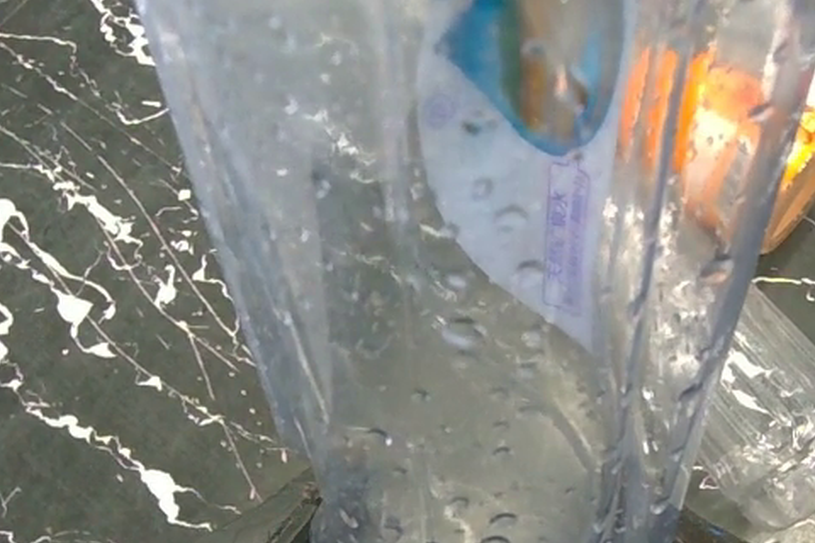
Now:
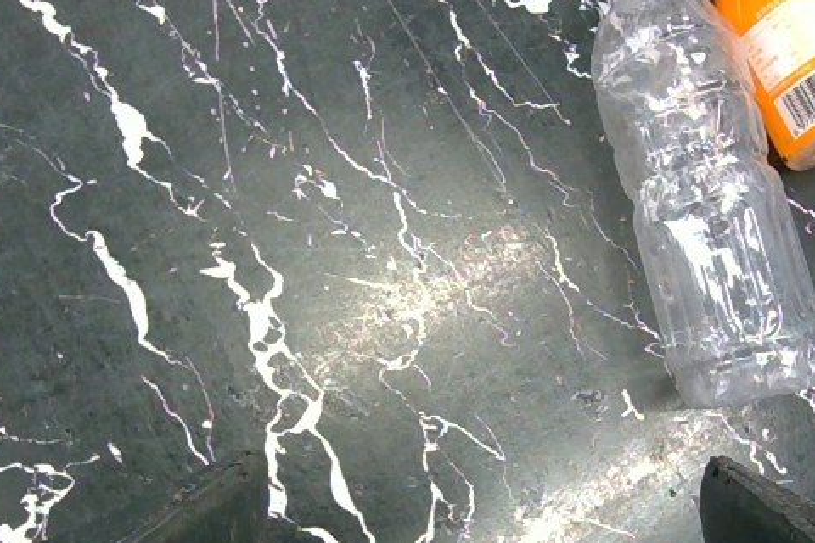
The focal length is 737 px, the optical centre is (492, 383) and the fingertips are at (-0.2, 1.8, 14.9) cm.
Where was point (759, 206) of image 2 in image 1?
[737, 315]
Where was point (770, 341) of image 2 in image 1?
[812, 437]
